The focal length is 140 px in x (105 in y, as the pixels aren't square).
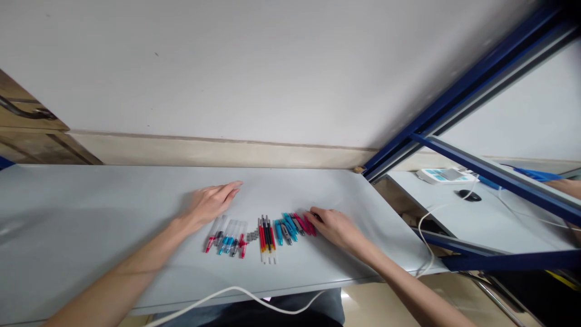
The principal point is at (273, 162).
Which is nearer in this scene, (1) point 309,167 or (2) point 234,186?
(2) point 234,186

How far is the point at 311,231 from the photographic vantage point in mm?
343

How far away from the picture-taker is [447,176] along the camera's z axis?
576 millimetres

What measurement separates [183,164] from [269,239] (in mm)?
419

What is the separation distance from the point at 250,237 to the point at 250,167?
0.946 feet

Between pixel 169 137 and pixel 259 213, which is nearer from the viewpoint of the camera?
pixel 259 213

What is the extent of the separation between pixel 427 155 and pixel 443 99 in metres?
0.460

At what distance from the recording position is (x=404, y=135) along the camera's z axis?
1.408ft

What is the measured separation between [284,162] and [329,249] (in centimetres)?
32.8

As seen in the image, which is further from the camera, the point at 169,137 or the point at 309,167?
the point at 309,167

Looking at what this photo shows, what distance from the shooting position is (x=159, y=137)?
42.3 cm

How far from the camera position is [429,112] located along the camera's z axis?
37.3 centimetres

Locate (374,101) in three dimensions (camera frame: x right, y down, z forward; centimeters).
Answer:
(27.1, -22.0, 38.8)

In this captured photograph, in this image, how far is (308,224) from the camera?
35.5 cm

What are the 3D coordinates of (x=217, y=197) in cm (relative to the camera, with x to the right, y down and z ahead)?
(-11.4, 9.2, 29.3)

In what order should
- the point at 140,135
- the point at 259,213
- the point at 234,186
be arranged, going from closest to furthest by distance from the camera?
the point at 234,186 < the point at 259,213 < the point at 140,135

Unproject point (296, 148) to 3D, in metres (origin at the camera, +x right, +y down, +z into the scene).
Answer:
(0.073, -0.062, 0.464)

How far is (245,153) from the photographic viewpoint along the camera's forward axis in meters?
0.466

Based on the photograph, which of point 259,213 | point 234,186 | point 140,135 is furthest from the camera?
point 140,135

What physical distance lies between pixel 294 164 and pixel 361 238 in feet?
1.054

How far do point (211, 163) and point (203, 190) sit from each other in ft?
0.714

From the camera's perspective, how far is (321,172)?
53.9 cm

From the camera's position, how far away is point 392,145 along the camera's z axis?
46.2cm
